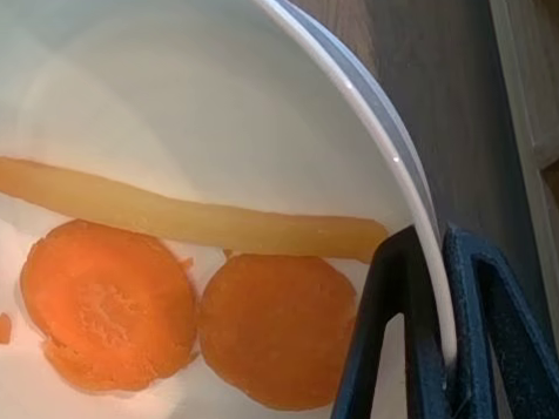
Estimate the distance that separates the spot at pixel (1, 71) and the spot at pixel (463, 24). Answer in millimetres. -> Somewhere around 619 mm.
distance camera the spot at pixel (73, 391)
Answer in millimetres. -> Depth: 160 mm.
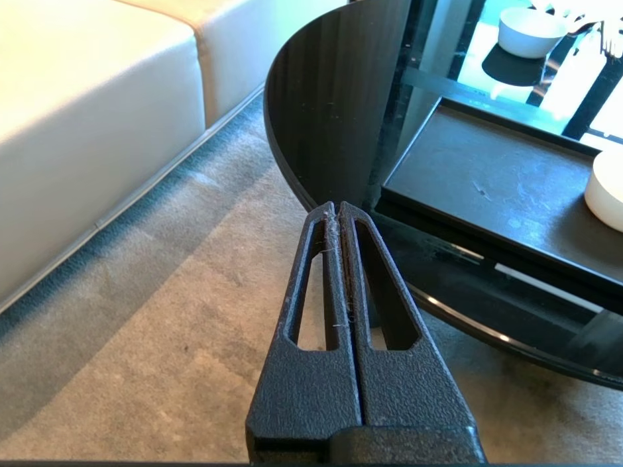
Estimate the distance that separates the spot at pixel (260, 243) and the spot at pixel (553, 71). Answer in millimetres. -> Somewhere around 696 mm.
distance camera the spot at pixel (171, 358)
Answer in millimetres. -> Depth: 839 mm.
